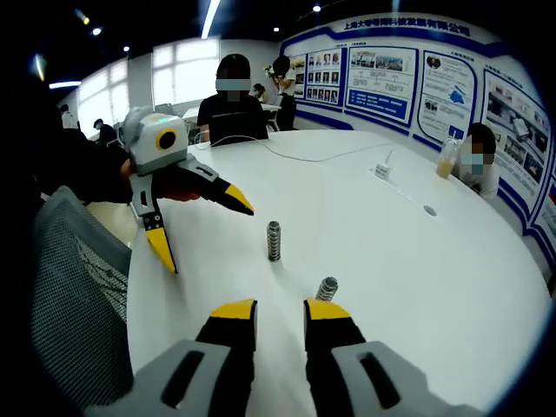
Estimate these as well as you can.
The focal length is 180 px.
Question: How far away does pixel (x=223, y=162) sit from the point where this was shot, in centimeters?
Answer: I'd estimate 48.8 cm.

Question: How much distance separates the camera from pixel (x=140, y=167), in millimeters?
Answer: Depth: 156 mm.

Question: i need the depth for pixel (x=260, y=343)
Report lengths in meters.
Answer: Roughly 0.145 m from the viewpoint.

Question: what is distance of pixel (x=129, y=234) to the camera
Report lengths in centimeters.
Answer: That's 24.7 cm.

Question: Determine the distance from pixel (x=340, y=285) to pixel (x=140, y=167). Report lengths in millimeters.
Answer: Somewhere around 273 mm.

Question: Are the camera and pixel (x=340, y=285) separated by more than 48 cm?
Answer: No.

